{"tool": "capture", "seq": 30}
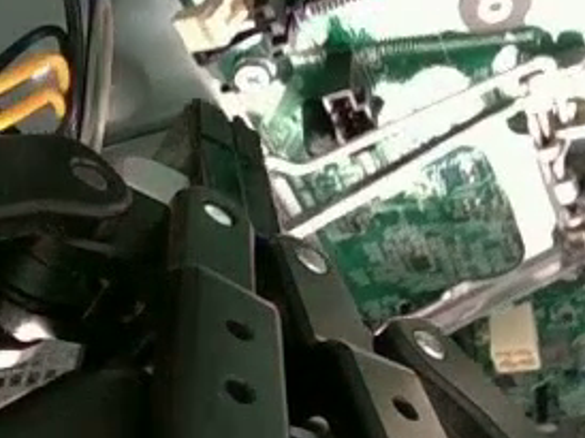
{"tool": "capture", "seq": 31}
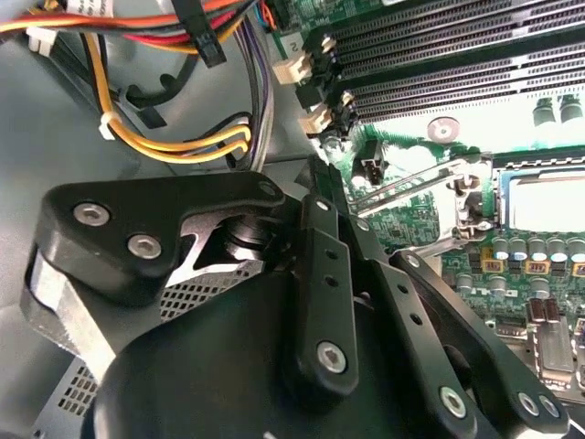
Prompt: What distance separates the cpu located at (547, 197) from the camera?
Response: 13.4 cm.

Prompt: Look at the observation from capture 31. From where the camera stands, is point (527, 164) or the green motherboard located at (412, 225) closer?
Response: Point (527, 164).

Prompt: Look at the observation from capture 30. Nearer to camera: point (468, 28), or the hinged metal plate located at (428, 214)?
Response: Point (468, 28).

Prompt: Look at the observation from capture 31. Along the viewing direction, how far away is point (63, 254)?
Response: 6.8 cm.

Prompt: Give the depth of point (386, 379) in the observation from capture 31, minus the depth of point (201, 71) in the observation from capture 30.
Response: -9.8 cm.

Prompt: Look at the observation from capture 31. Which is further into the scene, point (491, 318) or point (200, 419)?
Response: Point (491, 318).

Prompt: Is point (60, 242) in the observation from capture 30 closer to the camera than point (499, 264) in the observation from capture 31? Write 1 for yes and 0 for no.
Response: 1

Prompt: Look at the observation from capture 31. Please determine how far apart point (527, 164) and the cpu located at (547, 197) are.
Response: 1.6 cm.

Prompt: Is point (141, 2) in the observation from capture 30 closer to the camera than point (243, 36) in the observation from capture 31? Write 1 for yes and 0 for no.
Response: 0

